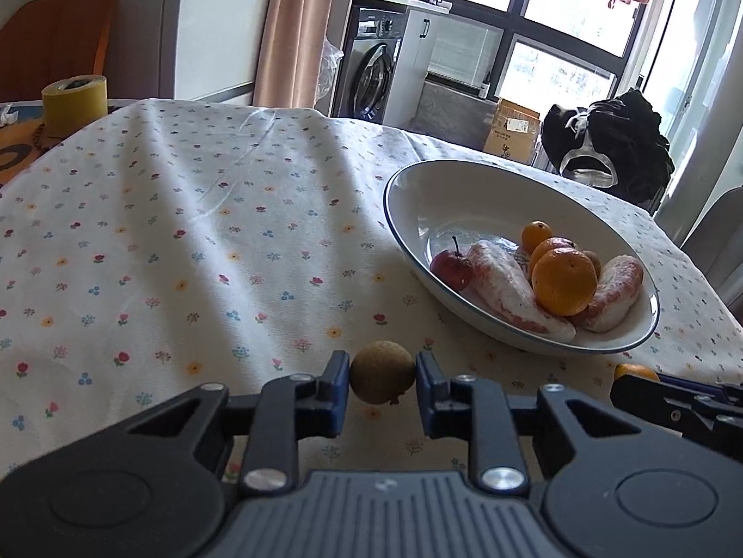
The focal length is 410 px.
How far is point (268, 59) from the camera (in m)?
1.027
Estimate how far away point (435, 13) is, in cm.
219.4
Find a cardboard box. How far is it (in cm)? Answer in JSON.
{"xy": [514, 133], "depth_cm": 226.8}
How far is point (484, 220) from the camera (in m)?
0.316
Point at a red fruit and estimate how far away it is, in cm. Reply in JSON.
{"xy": [450, 268], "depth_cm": 23.2}
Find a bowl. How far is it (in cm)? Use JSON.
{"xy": [432, 201], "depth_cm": 29.7}
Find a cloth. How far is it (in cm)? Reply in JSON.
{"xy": [181, 246], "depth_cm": 21.1}
